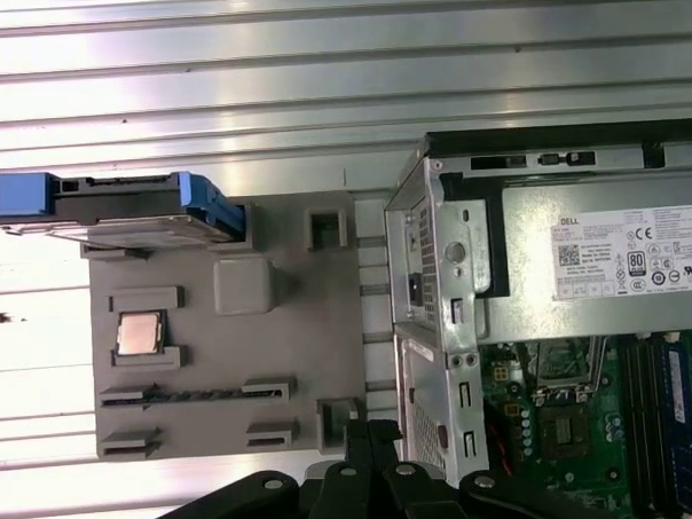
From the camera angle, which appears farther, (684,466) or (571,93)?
(571,93)

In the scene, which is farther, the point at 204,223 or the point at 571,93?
the point at 571,93

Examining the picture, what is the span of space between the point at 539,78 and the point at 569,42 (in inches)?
1.71

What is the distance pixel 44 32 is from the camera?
382mm

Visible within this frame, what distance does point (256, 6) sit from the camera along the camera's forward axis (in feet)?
1.277

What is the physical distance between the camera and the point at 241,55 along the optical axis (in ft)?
1.268

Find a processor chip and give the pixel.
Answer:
(140, 332)

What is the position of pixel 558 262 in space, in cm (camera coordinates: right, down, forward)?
(10.4, 0.2, 22.4)

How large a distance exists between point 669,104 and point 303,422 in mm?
416

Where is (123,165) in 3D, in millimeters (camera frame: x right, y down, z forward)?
(-187, -79, 378)

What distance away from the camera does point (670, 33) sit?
1.321 ft

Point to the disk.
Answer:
(112, 205)

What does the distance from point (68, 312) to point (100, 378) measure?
2.46 inches

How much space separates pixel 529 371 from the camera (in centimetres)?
36.0

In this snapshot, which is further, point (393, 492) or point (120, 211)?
point (120, 211)

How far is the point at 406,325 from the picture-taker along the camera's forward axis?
0.338 metres

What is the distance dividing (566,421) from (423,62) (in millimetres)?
319

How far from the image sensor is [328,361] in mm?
368

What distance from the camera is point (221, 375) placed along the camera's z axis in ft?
1.190
